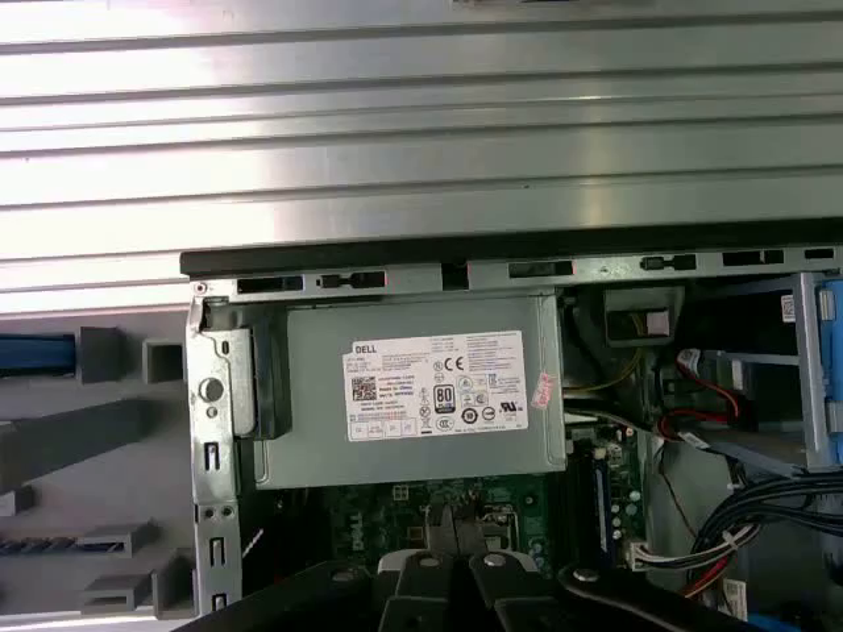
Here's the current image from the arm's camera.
The width of the white sticker @ (435, 385) is 4 cm.
Based on the photo, the length of the white sticker @ (435, 385) is estimated at 8 cm.
The distance between the lens and the white sticker @ (435, 385) is 22 cm.
